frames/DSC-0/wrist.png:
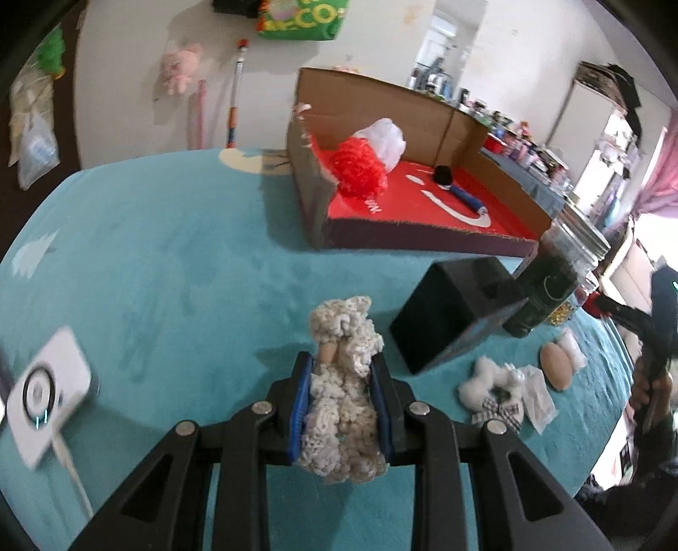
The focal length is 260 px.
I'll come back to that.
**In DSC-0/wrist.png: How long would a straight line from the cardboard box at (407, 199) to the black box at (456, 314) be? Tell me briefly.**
That's roughly 0.24 m.

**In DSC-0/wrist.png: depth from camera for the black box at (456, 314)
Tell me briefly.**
0.12 m from the camera.

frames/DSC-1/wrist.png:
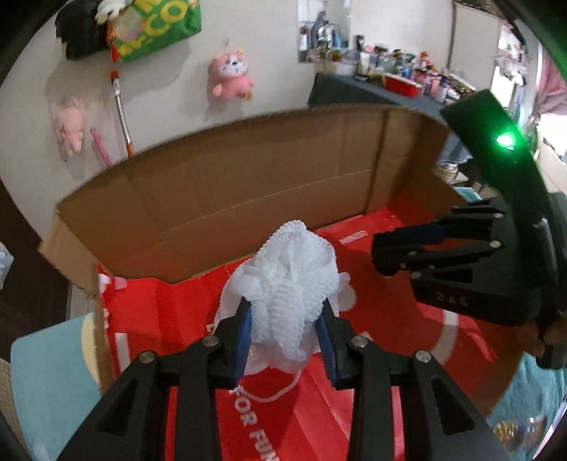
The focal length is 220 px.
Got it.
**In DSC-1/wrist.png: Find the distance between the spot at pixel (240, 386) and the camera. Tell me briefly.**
The depth is 0.15 m.

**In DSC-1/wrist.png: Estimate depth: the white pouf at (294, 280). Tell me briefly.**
Close to 0.10 m.

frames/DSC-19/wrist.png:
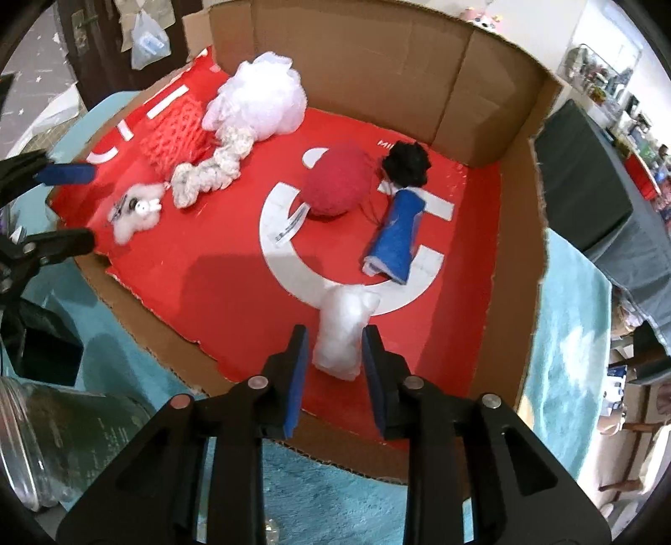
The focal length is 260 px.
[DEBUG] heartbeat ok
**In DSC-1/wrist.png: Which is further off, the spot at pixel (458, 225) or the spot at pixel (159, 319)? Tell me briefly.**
It's the spot at pixel (159, 319).

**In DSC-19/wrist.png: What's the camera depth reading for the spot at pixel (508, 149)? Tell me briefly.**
Its depth is about 0.18 m.

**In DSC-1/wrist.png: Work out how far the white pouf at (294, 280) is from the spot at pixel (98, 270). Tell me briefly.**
Looks like 0.15 m.

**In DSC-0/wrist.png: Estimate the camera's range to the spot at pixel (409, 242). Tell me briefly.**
Maybe 0.23 m.

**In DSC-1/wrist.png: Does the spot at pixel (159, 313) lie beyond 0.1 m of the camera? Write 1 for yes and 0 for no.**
1

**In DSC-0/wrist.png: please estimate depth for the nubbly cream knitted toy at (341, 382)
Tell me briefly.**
About 0.10 m.

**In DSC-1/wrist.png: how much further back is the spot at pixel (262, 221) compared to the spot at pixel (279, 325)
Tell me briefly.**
About 0.10 m further away.

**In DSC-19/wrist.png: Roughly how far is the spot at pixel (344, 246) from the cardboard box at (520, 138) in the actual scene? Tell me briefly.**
roughly 0.18 m

